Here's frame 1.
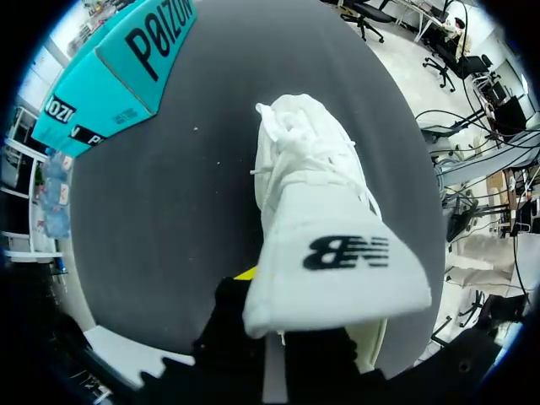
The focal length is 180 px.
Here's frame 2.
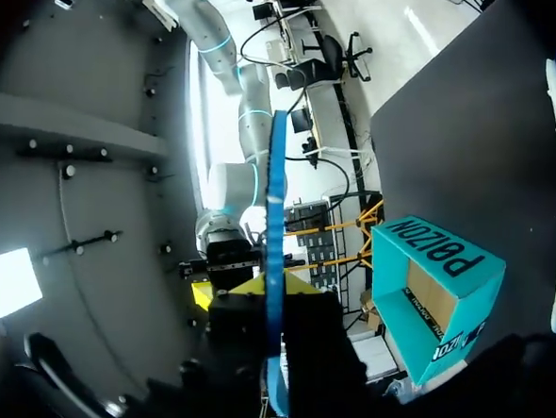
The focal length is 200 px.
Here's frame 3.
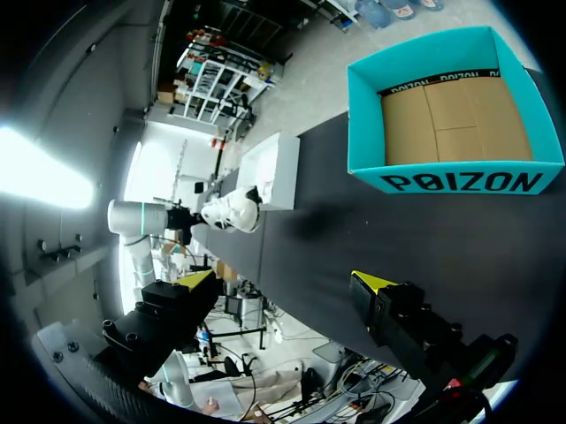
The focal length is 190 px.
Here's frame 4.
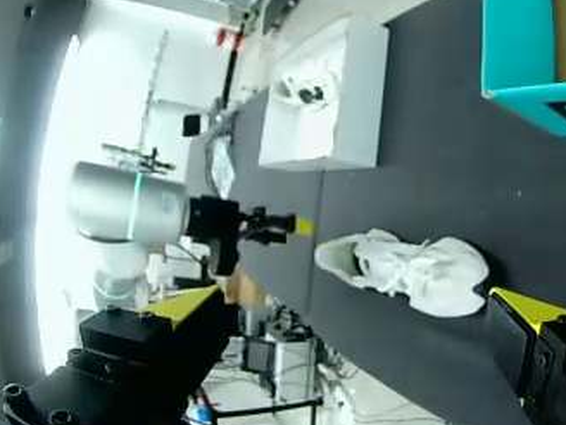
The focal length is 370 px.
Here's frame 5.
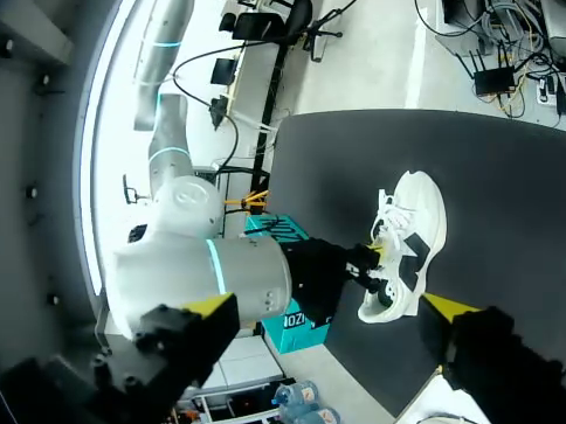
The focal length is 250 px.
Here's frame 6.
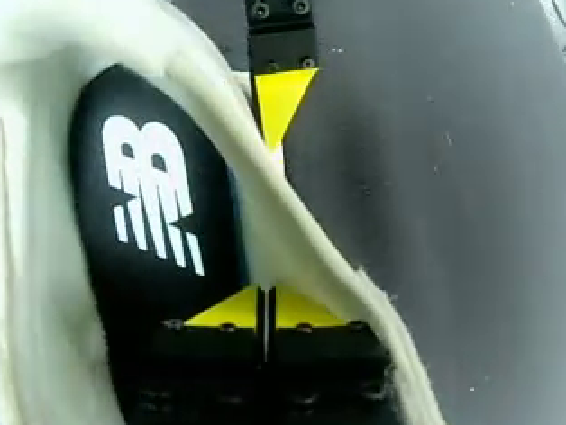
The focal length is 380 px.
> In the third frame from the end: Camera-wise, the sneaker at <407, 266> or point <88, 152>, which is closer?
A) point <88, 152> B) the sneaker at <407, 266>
B) the sneaker at <407, 266>
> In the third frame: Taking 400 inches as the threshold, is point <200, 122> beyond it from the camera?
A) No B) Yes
A) No
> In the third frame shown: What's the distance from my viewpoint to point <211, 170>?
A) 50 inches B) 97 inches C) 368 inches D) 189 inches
D) 189 inches
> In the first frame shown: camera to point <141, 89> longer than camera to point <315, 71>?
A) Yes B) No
B) No
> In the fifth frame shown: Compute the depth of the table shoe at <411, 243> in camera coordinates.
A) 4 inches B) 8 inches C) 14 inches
C) 14 inches
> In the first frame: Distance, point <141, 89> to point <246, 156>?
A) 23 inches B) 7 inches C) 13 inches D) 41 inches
B) 7 inches
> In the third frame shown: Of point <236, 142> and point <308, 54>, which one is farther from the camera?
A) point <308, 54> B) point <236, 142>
B) point <236, 142>
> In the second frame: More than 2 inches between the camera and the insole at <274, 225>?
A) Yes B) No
A) Yes
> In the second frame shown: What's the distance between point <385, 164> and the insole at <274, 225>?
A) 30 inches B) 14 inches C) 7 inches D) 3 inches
A) 30 inches
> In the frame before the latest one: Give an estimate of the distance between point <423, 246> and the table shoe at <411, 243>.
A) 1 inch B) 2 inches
A) 1 inch
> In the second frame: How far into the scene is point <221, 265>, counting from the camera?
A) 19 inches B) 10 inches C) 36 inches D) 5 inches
B) 10 inches
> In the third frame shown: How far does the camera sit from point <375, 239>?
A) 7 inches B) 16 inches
B) 16 inches
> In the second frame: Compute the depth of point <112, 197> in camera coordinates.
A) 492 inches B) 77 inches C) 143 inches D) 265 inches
B) 77 inches
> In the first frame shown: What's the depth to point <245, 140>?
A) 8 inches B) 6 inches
A) 8 inches
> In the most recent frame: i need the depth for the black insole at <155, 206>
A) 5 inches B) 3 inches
A) 5 inches
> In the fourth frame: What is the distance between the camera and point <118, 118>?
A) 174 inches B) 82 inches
A) 174 inches
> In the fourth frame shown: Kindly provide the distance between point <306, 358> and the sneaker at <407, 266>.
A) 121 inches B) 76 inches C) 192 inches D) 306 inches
B) 76 inches
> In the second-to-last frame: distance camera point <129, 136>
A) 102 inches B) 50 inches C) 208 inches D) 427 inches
A) 102 inches
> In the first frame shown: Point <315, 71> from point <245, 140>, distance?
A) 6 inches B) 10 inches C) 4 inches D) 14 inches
A) 6 inches
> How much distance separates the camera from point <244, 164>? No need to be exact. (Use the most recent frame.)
4 inches
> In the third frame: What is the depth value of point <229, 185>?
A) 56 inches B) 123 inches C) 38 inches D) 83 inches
A) 56 inches
